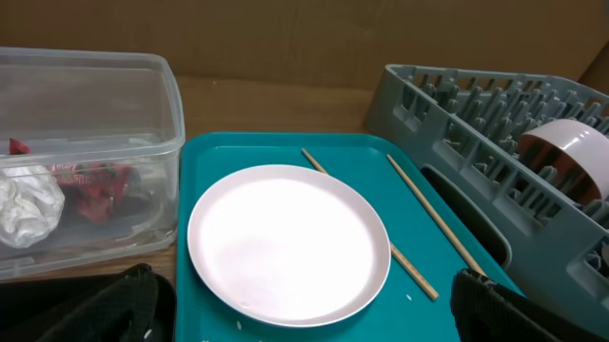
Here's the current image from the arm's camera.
Tell me how much farther the gripper must advance to line up with the plate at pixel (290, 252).
A. 0.297 m
B. 0.079 m
C. 0.153 m
D. 0.041 m
Answer: C
For the plate, what's the left/right correction for the gripper? In metres, please.
Answer: left by 0.013 m
